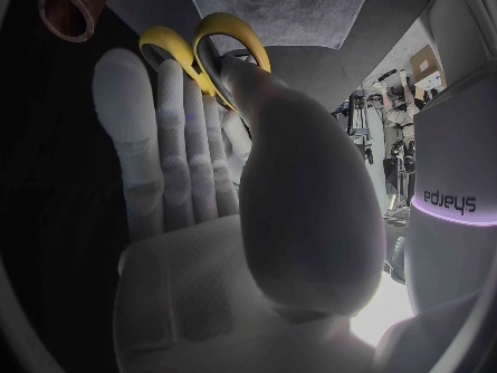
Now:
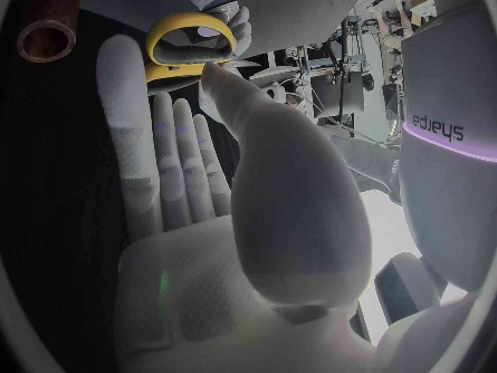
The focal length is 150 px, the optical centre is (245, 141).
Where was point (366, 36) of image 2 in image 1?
[371, 110]
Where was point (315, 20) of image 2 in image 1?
[326, 90]
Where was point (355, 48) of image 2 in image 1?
[359, 122]
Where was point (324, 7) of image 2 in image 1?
[337, 77]
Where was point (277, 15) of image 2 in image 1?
[291, 79]
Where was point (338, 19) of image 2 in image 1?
[349, 91]
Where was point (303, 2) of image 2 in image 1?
[317, 70]
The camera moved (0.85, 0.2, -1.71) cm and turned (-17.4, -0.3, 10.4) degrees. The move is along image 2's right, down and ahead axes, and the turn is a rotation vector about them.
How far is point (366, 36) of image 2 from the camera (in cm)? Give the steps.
Match in image 1: (371, 110)
Lens distortion: too large to triangulate
Depth ≈ 213.0 cm
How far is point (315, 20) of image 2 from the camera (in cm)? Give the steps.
Match in image 1: (326, 90)
Lens distortion: too large to triangulate
Depth ≈ 42.9 cm
